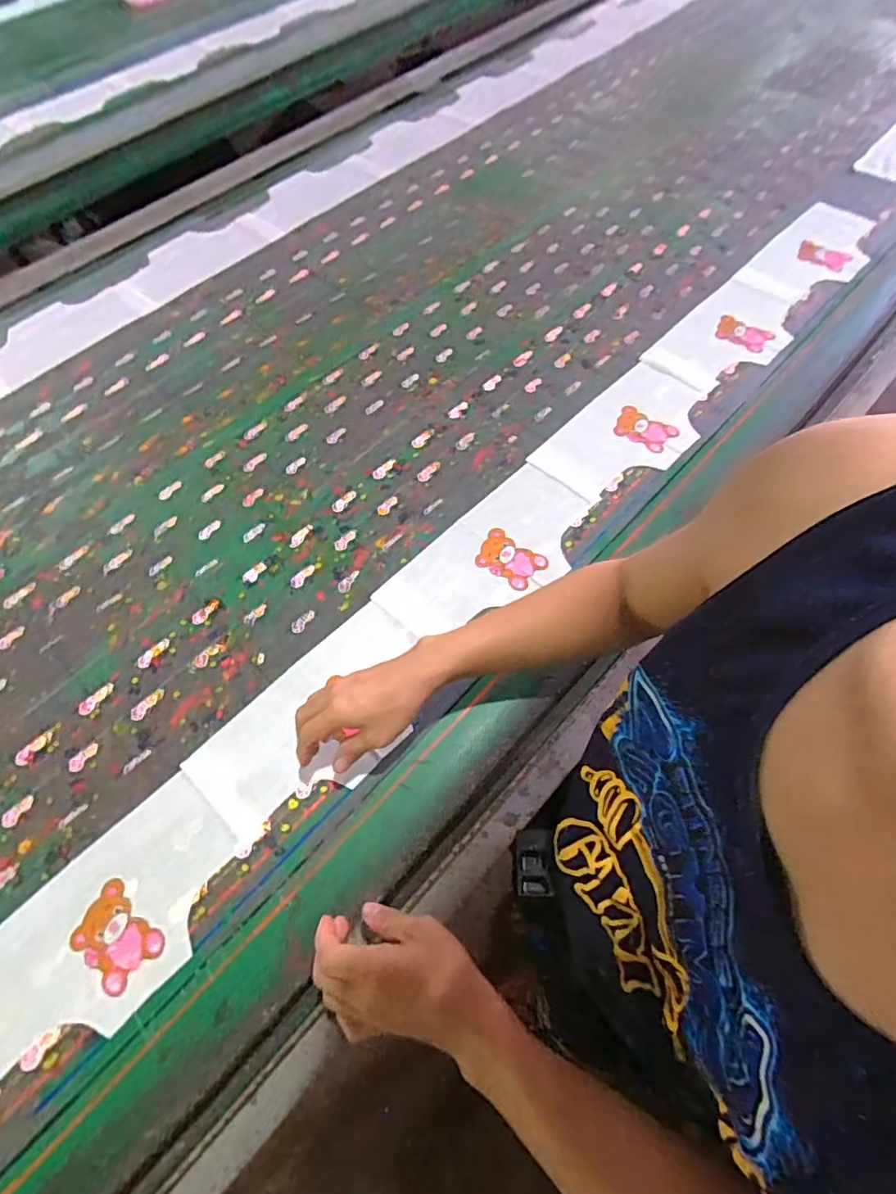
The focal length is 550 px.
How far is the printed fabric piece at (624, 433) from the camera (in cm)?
78.2
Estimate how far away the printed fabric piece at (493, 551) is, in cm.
69.5
